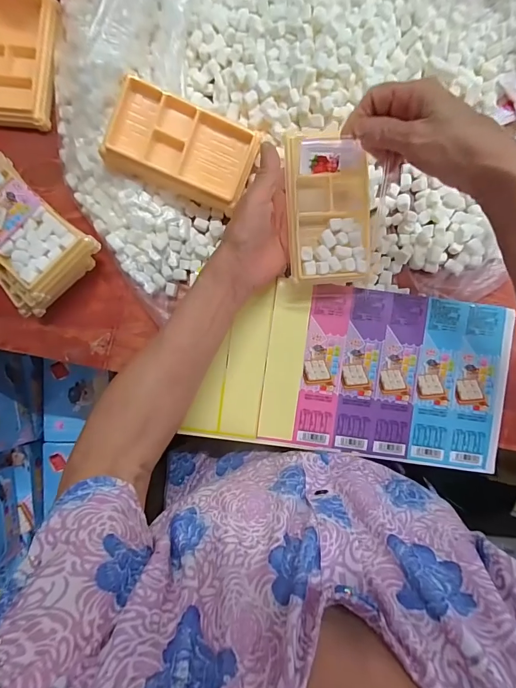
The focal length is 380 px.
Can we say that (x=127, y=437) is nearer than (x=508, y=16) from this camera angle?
Yes

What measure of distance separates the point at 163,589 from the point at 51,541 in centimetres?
7.6

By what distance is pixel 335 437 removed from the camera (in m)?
0.400

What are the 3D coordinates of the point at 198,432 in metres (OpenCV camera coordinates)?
(-0.063, 0.093, 0.399)

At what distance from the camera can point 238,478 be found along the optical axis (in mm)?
364

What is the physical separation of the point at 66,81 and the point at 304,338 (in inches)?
14.37

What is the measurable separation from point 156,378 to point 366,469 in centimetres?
21.2

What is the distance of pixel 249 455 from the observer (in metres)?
0.434

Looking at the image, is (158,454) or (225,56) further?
(225,56)

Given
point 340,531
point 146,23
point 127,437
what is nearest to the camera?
point 340,531

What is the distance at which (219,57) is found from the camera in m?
0.399

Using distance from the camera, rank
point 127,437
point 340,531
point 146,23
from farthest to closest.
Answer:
point 146,23, point 127,437, point 340,531

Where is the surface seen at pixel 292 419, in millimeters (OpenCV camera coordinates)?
(36, 80, 398)

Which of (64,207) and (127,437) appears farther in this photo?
(64,207)

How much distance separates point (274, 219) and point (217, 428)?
8.60 inches

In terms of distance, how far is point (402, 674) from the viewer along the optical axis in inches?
7.40

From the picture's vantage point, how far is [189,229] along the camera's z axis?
0.398 metres

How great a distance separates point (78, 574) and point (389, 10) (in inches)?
22.21

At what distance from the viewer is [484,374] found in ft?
1.297

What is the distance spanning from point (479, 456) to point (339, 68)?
418mm

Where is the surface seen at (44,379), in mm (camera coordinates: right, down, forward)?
(-356, 59, 630)

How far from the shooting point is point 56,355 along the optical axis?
0.401m

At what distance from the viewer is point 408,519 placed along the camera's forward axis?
29.5 centimetres
